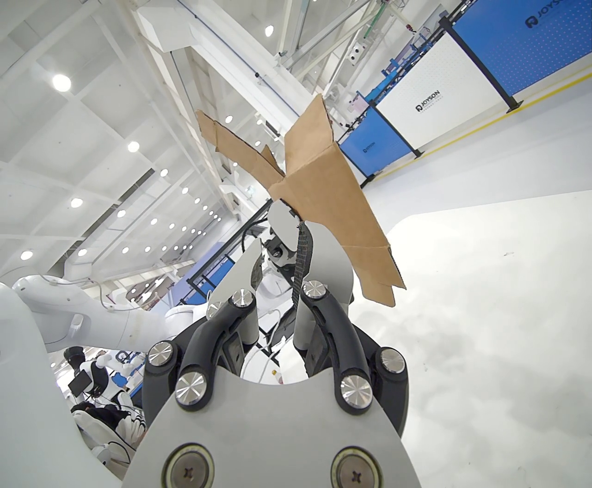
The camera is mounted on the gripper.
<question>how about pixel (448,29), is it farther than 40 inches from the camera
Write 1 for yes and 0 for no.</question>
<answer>1</answer>
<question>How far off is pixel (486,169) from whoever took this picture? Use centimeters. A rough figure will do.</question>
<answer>Maybe 177 centimeters.</answer>
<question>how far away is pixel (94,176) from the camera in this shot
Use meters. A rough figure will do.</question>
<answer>Looks like 3.49 meters.</answer>
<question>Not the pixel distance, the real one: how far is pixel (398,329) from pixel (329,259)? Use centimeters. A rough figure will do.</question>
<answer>It comes to 37 centimeters.</answer>
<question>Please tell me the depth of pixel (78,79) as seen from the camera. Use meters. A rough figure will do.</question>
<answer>The depth is 2.41 meters.</answer>
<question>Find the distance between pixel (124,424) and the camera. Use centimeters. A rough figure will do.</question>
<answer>That's 80 centimeters.</answer>
